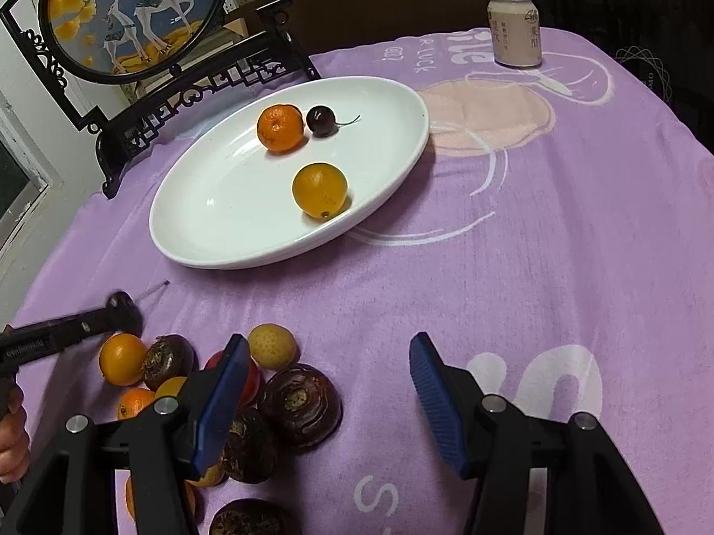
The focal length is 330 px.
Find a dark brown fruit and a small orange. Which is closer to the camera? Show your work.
Dark brown fruit: pixel (302, 406), depth: about 13.9 cm
Small orange: pixel (281, 124), depth: about 28.3 cm
Compare the depths: 13.9 < 28.3
Closer to the camera: dark brown fruit
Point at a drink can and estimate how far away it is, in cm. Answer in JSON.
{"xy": [514, 21], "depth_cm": 26.3}
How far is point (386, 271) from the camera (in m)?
0.193
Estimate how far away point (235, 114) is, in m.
0.349
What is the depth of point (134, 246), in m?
0.310
